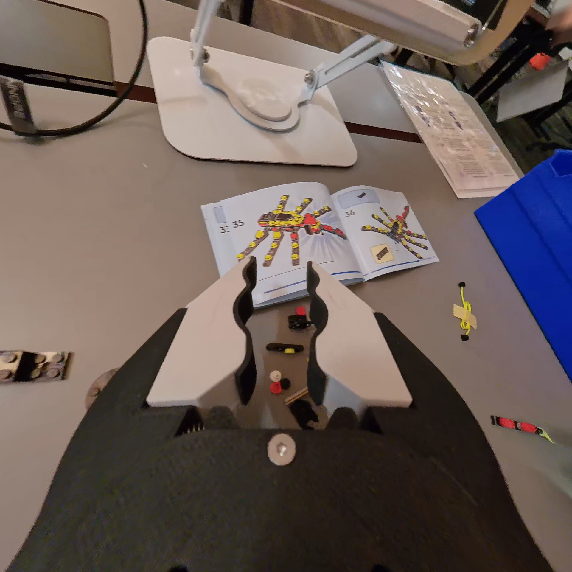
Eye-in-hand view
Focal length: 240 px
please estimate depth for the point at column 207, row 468 4.7 cm
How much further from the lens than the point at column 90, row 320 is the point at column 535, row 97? 192.9 cm
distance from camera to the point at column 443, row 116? 44.8 cm
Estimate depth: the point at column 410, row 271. 27.4 cm
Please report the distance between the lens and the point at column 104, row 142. 20.0 cm
